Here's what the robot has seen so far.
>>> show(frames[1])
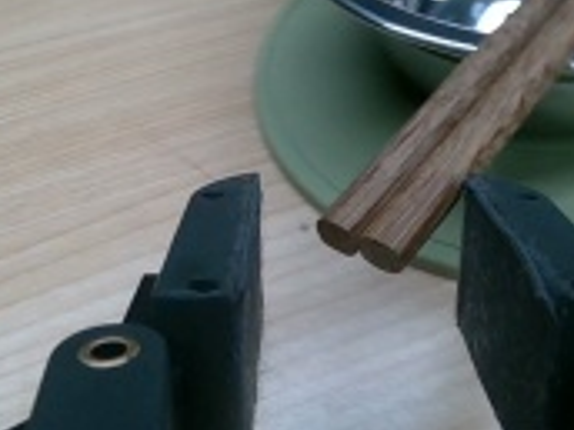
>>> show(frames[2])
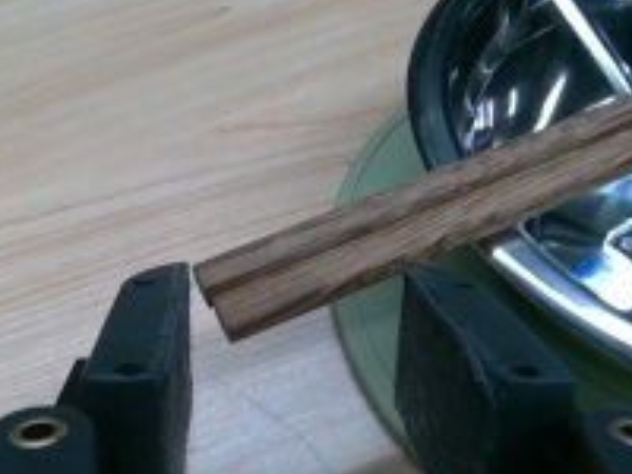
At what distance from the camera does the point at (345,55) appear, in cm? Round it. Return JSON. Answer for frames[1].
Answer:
{"result_cm": 21}
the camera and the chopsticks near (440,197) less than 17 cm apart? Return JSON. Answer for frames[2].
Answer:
{"result": true}
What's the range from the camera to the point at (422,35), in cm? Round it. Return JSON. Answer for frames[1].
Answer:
{"result_cm": 14}
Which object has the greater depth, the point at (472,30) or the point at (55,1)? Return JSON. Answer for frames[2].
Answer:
{"result": "point at (55,1)"}
